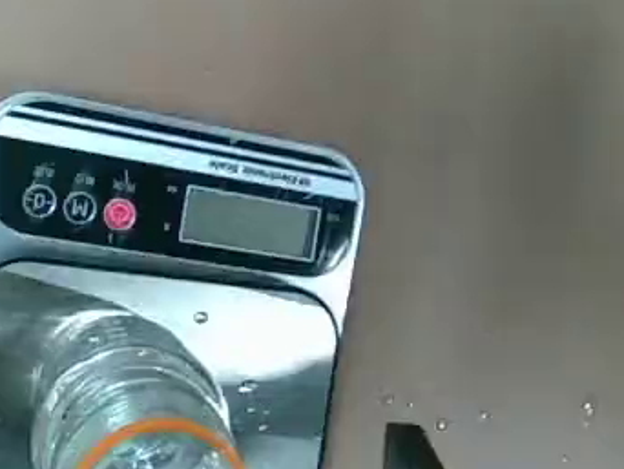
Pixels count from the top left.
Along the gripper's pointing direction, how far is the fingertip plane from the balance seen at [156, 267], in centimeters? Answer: 10.8 cm.
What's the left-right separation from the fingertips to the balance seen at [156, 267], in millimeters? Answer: Left: 17 mm.
